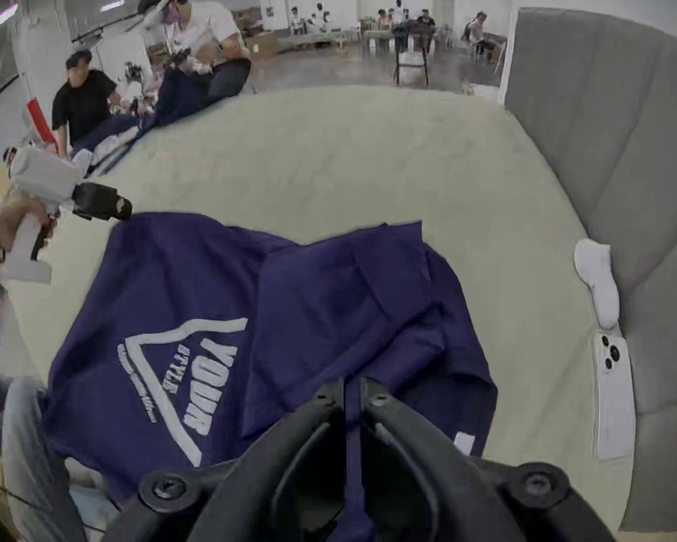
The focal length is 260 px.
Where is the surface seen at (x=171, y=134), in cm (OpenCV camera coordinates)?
(-62.0, -49.6, 72.5)

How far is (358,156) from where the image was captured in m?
0.443

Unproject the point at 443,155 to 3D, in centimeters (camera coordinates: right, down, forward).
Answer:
(19.8, -22.2, 43.0)

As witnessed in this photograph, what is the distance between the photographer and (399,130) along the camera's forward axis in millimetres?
501

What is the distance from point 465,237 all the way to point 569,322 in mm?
176

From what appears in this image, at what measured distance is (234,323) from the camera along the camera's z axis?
0.941ft

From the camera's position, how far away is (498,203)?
341mm

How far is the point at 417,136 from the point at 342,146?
0.547 feet

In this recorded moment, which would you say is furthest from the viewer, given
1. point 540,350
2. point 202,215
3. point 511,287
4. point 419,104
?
point 419,104

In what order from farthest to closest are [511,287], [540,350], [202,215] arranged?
[202,215], [511,287], [540,350]

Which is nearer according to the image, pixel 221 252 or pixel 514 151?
pixel 221 252

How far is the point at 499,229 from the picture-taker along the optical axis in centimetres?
31.1

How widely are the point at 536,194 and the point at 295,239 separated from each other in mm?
420

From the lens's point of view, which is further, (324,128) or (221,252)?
(324,128)

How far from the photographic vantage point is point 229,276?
313 mm

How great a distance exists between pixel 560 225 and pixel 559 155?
7.84 inches

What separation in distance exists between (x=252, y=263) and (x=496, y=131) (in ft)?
2.098

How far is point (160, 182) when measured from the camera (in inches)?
19.60

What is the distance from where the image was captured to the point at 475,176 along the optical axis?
38.6 centimetres

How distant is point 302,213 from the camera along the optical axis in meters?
0.362

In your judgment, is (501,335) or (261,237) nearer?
(501,335)

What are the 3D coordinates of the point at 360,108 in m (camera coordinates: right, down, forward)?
(0.055, -0.440, 0.604)

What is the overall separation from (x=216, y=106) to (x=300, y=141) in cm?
67.5
